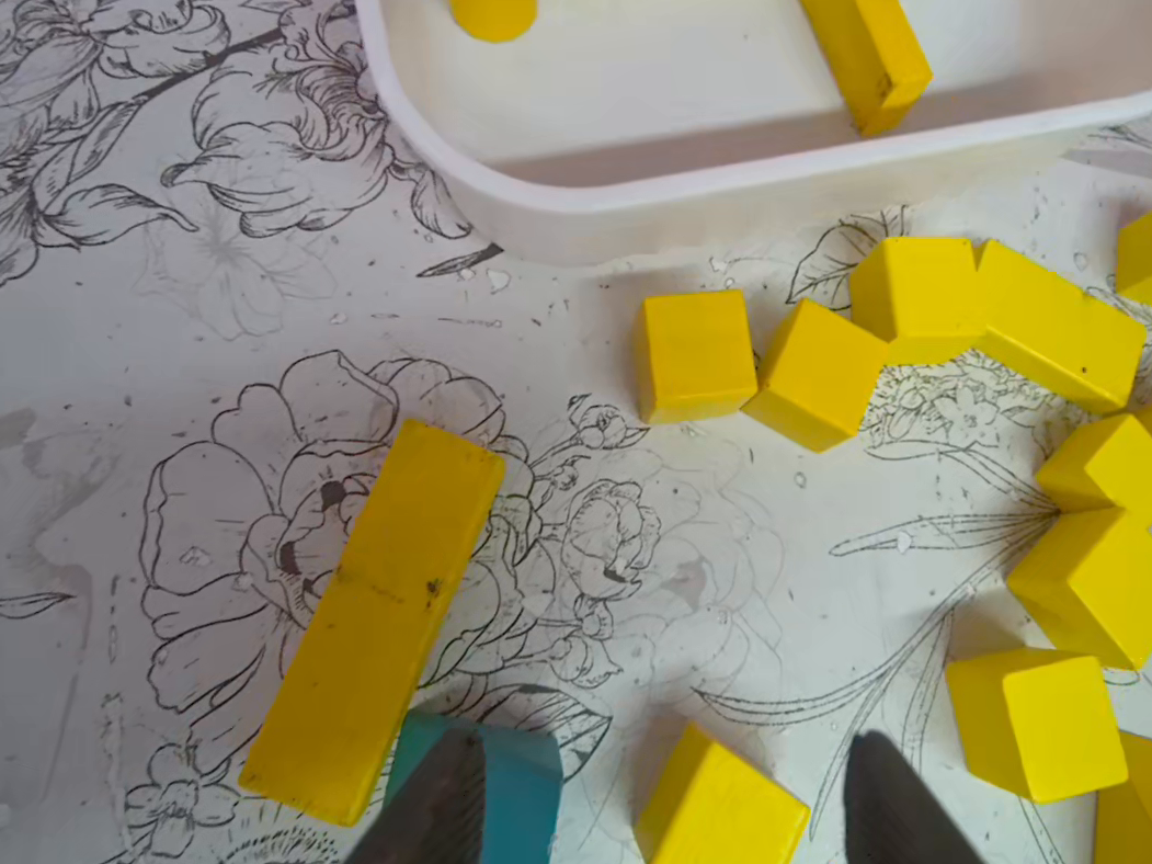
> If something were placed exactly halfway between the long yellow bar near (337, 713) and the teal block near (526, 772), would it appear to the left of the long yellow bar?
No
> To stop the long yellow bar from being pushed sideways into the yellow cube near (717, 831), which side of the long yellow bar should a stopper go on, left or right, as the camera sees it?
Right
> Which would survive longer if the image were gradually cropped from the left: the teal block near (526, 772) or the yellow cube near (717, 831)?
The yellow cube
